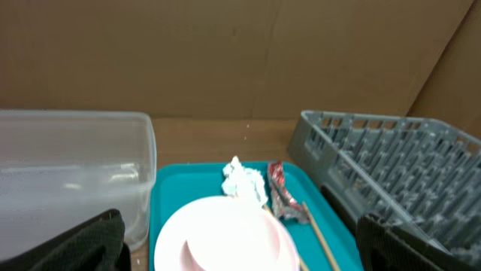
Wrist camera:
**Question:** With the red-and-silver wrapper as the goal, is the required motion of the teal tray at (189, 181) to the left or to the right in the image?
**Answer:** Right

**Question:** Which 3D move takes the teal tray at (189, 181) to the white tissue at (243, 184), stated as camera left/right, up/down and forward/back distances?
**Answer:** Right: 9.7 cm / down: 0.1 cm / back: 2.4 cm

